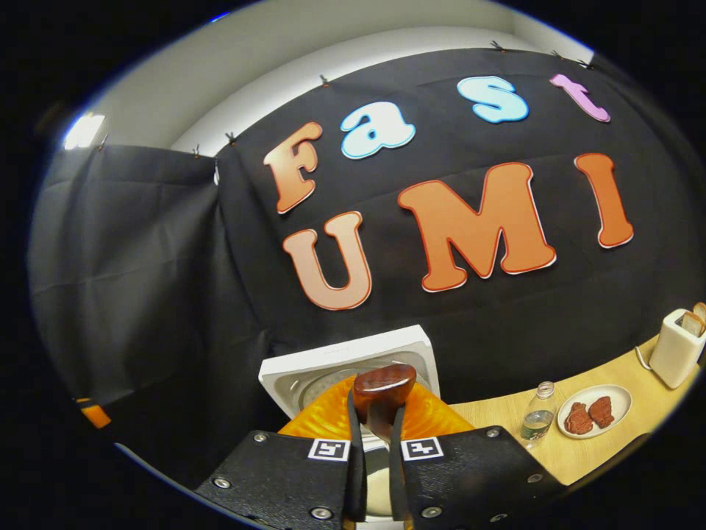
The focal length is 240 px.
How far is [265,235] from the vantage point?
0.831 m

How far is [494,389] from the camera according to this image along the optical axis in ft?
1.745

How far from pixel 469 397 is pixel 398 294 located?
452 mm

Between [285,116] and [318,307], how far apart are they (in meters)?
0.838

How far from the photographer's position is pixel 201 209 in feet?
2.985

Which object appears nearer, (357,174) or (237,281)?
(357,174)

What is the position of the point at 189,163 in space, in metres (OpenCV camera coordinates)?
(-0.811, -0.556, 0.837)

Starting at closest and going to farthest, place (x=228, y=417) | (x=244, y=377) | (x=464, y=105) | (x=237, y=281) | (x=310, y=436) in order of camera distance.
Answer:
(x=310, y=436)
(x=464, y=105)
(x=228, y=417)
(x=244, y=377)
(x=237, y=281)

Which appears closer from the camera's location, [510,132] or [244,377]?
[510,132]

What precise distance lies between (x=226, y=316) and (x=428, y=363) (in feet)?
2.788

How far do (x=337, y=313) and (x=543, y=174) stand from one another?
775 millimetres

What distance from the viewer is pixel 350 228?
0.675 m

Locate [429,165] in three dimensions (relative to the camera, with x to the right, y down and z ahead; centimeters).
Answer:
(19.8, -30.0, 55.2)

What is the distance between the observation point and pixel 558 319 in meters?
0.438

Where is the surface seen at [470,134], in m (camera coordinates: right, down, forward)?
(0.304, -0.404, 0.484)

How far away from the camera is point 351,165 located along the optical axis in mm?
651

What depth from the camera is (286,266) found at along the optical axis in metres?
0.813

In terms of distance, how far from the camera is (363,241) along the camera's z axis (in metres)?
0.666

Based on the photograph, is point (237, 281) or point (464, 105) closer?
point (464, 105)

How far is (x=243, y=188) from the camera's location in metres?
0.856

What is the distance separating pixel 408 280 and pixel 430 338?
19.9 centimetres

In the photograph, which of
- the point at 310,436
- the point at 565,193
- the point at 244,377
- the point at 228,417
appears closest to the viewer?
the point at 310,436

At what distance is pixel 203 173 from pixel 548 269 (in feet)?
4.714
